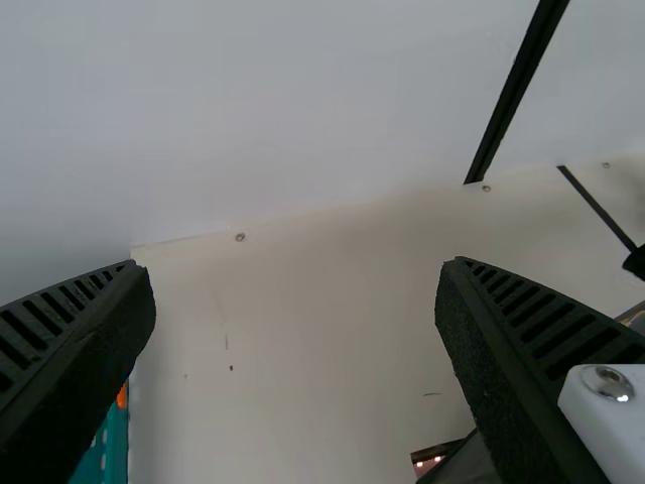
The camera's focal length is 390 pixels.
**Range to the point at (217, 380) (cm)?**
Approximately 50.6 centimeters.

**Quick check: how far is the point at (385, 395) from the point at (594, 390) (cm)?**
47.1 centimeters or so.

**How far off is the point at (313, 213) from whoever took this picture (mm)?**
It's 667 millimeters away.

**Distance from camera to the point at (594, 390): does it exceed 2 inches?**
Yes

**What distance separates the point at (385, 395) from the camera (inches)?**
Approximately 19.5 inches.

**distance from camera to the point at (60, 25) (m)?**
It's about 0.361 meters away.

